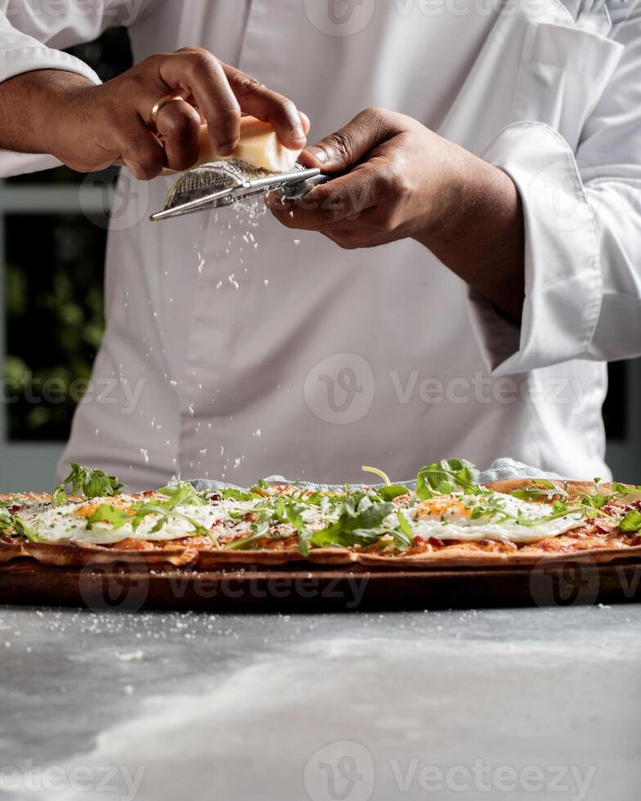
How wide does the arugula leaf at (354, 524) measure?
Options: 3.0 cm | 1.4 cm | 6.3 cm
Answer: 3.0 cm
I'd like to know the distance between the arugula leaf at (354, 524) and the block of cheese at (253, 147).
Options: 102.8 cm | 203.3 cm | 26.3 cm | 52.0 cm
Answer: 26.3 cm
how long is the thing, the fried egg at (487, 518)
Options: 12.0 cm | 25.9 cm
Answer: 12.0 cm
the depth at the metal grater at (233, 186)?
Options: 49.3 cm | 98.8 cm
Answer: 98.8 cm
